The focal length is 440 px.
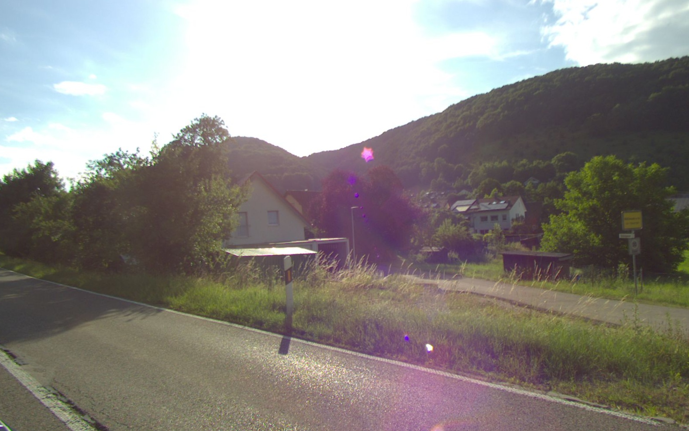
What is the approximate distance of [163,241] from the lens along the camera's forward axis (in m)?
16.3

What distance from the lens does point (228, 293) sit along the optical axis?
9637 mm

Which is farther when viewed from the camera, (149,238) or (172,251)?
(172,251)

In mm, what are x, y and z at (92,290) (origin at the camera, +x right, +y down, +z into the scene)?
(-7488, 2166, 13323)

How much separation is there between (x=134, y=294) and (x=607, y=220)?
30977 mm

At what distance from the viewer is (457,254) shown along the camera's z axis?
4774 cm

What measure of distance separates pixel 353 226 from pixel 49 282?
28240 millimetres

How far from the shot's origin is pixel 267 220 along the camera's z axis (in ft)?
127

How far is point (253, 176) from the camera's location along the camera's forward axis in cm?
3796

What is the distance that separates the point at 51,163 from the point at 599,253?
4912 centimetres

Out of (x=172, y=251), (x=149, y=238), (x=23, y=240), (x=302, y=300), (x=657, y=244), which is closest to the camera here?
(x=302, y=300)

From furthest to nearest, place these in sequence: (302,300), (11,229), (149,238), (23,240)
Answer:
(11,229), (23,240), (149,238), (302,300)

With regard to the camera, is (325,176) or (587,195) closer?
(587,195)

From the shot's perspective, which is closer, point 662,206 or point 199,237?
point 199,237

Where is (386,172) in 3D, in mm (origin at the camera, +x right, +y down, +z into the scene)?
(4322, -4292, 44857)

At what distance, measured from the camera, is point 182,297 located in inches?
398

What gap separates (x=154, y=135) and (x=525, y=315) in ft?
46.9

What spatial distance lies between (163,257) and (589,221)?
27.0m

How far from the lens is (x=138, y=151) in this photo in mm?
23744

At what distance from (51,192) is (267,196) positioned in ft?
72.5

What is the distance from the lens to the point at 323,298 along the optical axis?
26.1ft

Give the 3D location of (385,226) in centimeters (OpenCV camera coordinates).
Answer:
(401, 103, 4182)

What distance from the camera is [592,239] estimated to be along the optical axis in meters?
29.8
